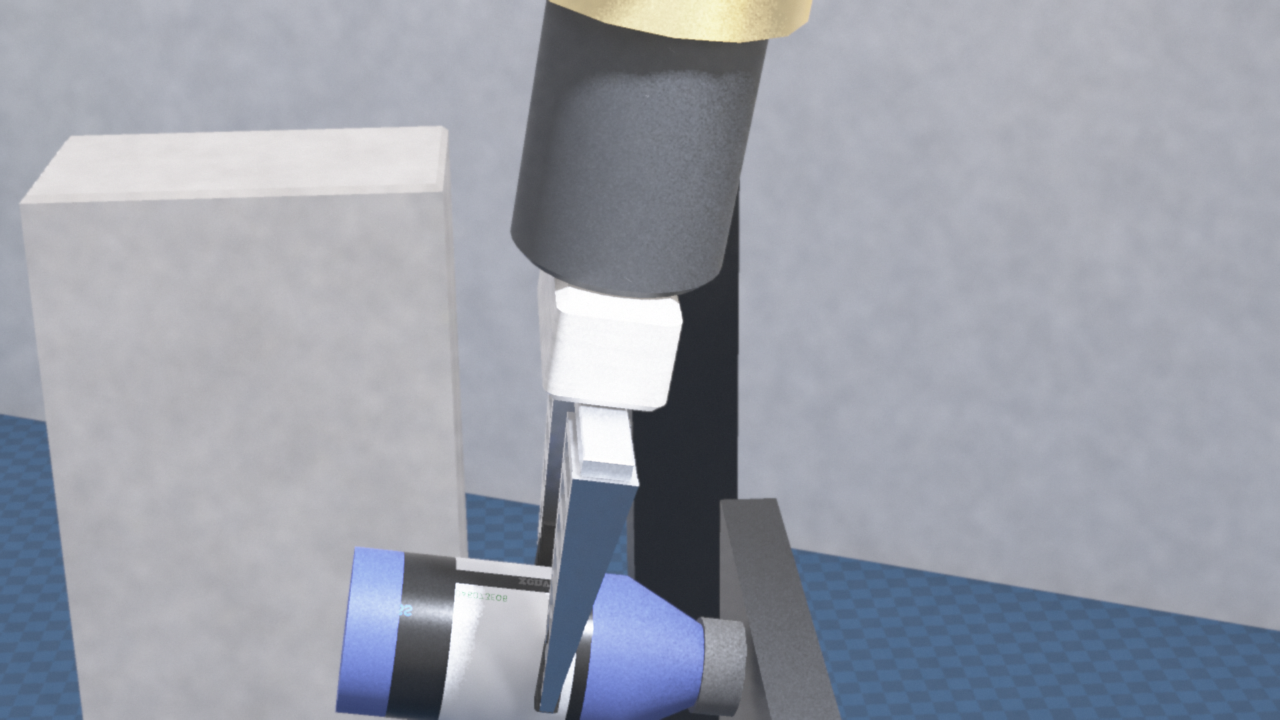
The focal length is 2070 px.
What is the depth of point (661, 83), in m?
0.533
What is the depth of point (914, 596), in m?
2.615
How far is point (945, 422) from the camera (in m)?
2.600
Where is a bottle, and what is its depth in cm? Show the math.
Position in the image: (494, 643)
Edge pixels: (344, 629), (744, 670)
Span in the image = √((744 − 344)² + (670 − 629)²) = 402 px
Actual span ≈ 12.4 cm
Depth = focal length × actual span ÷ span in the image = 2070 × 12.4 ÷ 402 = 63.9 cm
